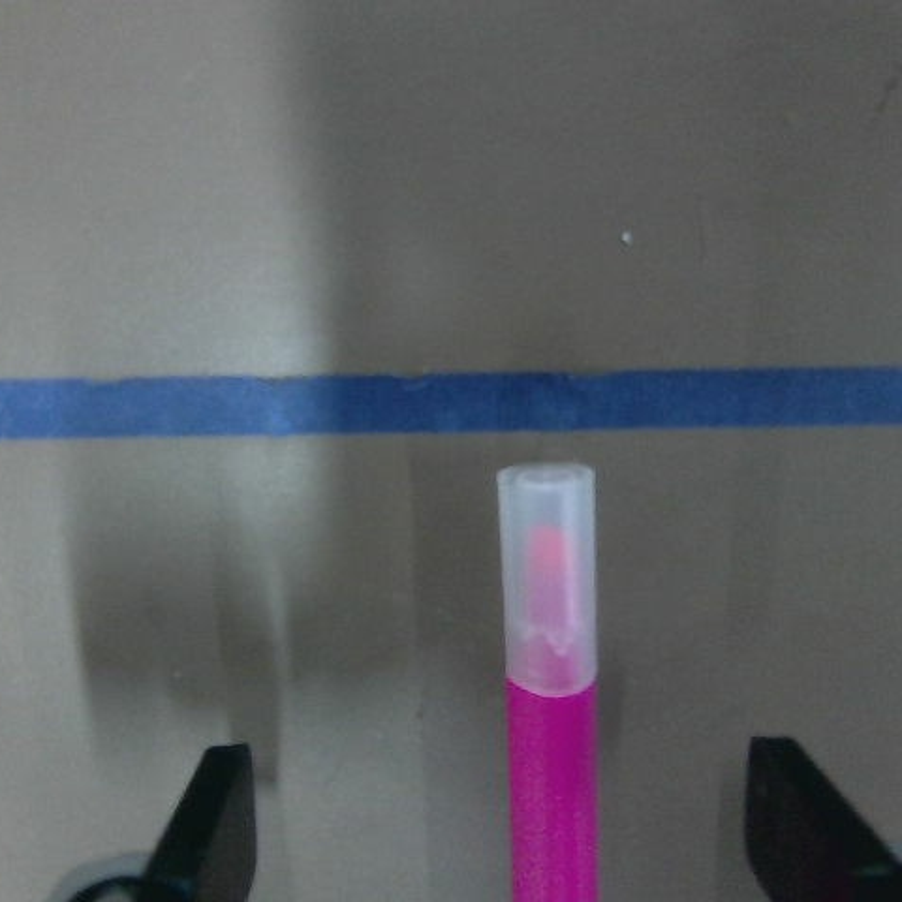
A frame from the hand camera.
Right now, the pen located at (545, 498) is 2 inches from the gripper tips.
